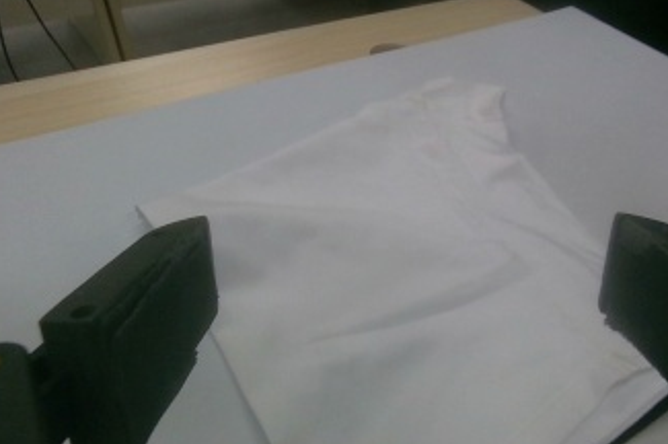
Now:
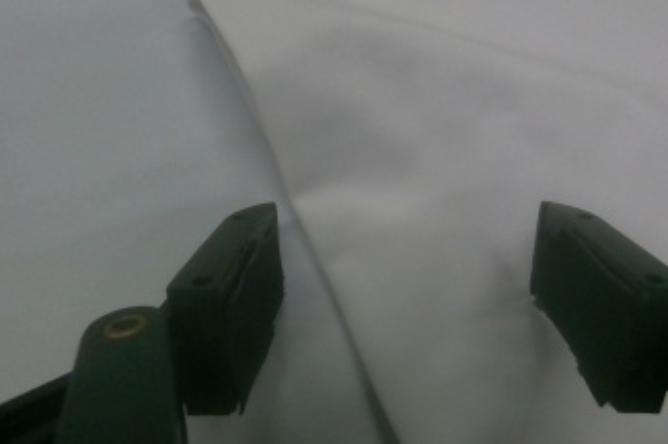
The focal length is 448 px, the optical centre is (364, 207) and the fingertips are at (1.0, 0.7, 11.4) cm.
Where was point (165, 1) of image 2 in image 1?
[126, 216]
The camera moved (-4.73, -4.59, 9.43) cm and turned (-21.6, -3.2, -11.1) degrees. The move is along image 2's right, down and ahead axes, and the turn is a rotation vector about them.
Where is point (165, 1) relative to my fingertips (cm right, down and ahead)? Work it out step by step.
In image 1: (126, 216)
Lens distortion: small
Corrected for the turn = (126, 216) rotated by (21.6, 3.2, 11.1) degrees = (158, -5)
Parallax in x = 158 - 165 = -7 px, too small to triangulate
Estimated depth: about 12.6 cm
Right of the camera = (x - centre x) * depth / focal length = (165 - 364) * 12.6 / 448 = -5.6 cm
Down from the camera = (y - centre y) * depth / focal length = (1 - 207) * 12.6 / 448 = -5.8 cm
Offset = (right, down, depth) - fingertips = (-5.6, -5.8, 12.6) - (1.0, 0.7, 11.4) = (-6.6, -6.5, 1.2) cm
Would the fingertips close on that exact spot? no
